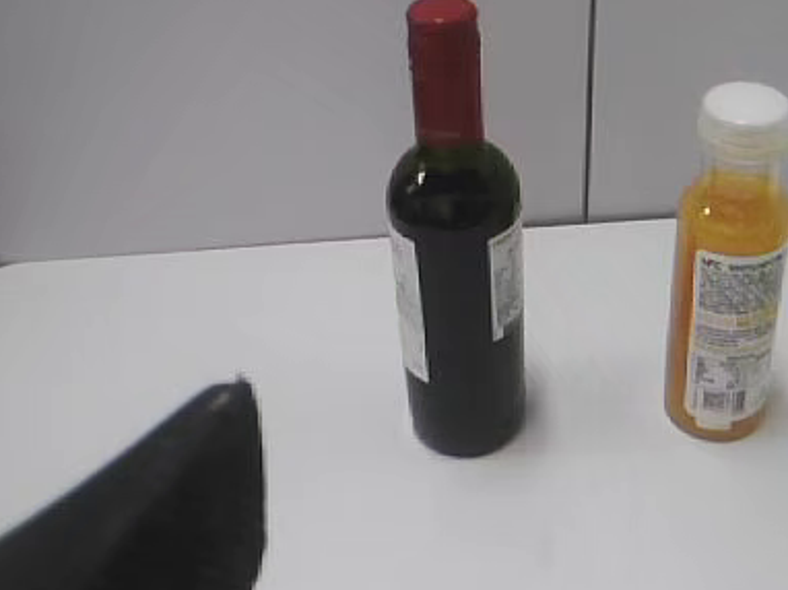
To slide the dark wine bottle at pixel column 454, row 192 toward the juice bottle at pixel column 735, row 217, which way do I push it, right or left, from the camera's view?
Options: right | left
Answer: right
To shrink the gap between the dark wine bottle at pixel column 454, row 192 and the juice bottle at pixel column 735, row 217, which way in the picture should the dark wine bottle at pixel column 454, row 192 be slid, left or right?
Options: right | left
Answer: right
